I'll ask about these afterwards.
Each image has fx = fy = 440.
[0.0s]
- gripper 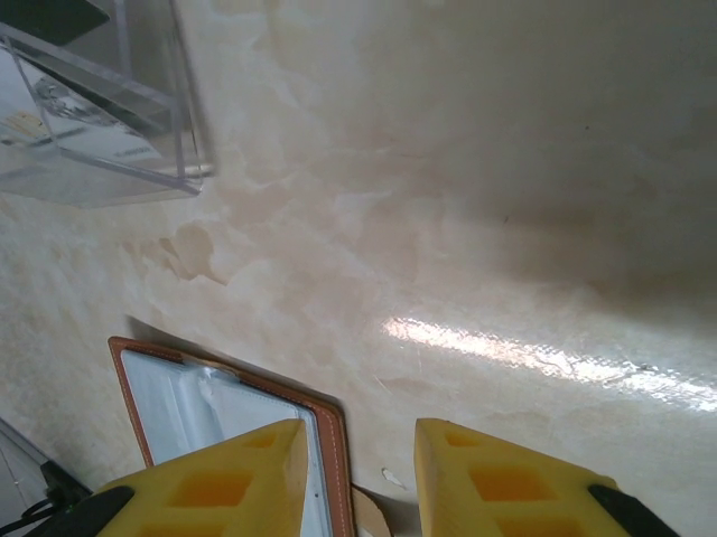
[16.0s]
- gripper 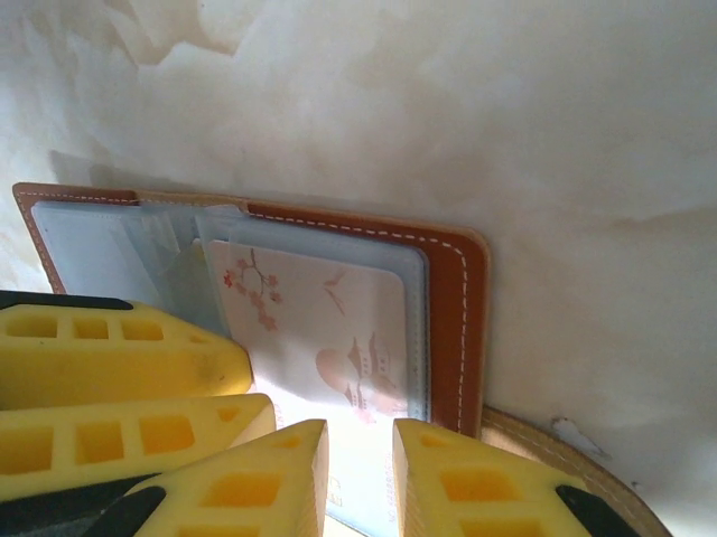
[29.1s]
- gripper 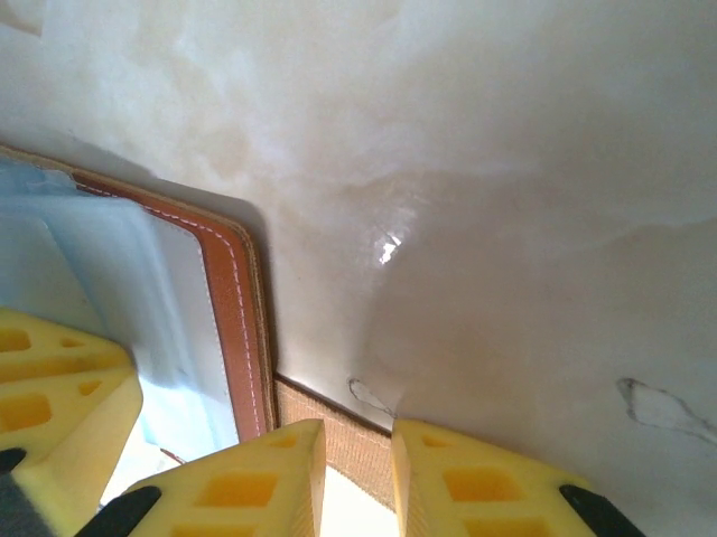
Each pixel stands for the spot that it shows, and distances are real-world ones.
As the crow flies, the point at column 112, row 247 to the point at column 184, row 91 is 2 inches.
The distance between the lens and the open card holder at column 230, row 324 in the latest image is 4 inches.
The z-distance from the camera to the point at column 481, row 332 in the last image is 3 inches.
